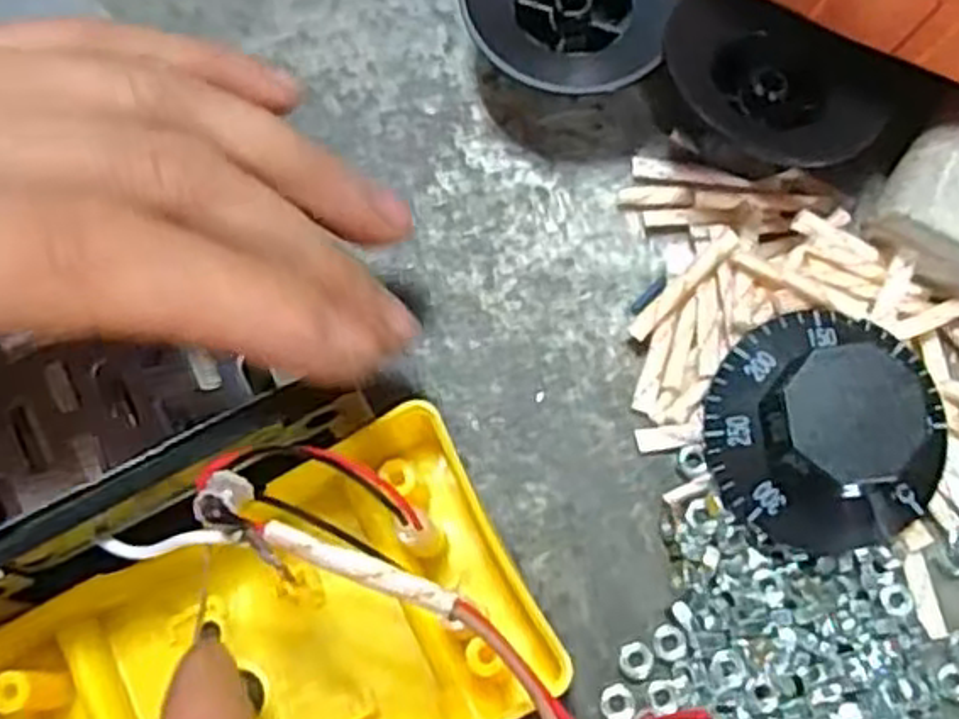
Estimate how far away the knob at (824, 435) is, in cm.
19.9
